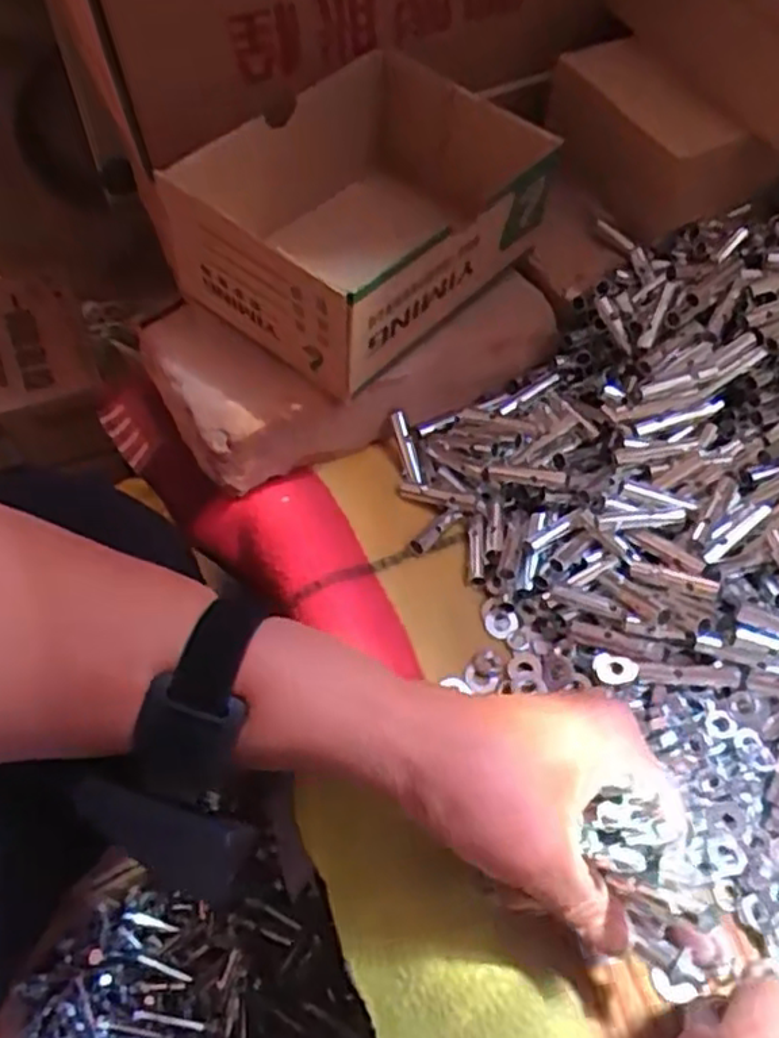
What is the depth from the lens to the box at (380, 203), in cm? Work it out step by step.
Opposite edges: (222, 320), (490, 103)
Actual size across the line of sight ≈ 19.5 cm
Apparent size = √((490 − 222)² + (320 − 103)²) = 345 px
Focal length ≈ 800 px
Distance from the camera = focal length × actual size ÷ apparent size = 800 × 19.5 ÷ 345 = 45.2 cm
